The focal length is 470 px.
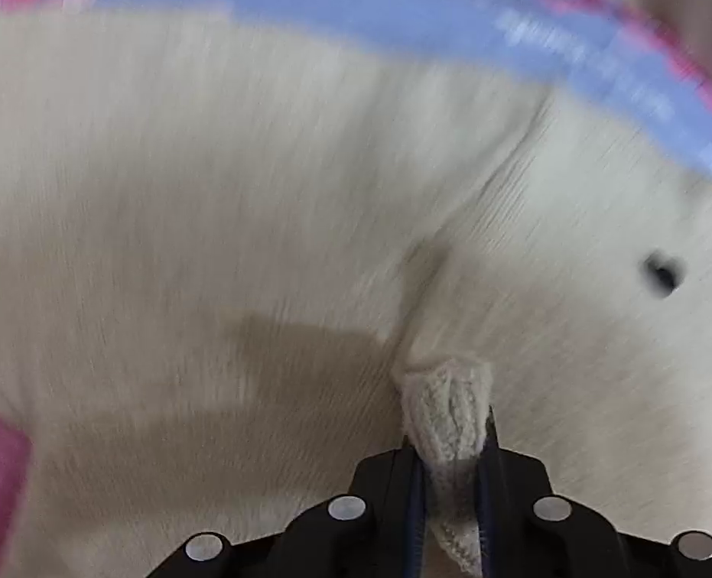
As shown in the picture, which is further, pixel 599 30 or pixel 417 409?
pixel 599 30

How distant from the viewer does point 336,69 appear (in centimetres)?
17.2

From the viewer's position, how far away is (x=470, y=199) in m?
0.159

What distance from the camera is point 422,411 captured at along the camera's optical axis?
0.102 metres

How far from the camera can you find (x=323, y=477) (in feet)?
0.392

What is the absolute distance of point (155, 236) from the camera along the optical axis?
134 millimetres

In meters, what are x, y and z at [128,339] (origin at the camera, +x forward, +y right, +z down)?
(0.122, -0.066, 0.014)

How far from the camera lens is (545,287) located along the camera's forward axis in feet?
0.497

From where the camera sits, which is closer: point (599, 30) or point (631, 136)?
point (631, 136)

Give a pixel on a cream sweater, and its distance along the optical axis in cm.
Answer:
[184,196], 14.0 cm

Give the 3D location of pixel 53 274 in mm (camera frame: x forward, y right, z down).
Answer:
(123, -95, -5)

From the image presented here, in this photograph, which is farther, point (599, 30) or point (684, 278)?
point (599, 30)

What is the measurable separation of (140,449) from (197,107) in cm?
11.3

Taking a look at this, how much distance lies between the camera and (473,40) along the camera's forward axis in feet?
0.760

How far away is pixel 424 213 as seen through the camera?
154 millimetres

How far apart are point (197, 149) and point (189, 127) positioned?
1.1 centimetres

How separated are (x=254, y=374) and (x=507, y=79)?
16.0 cm

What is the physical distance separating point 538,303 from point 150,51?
0.588ft
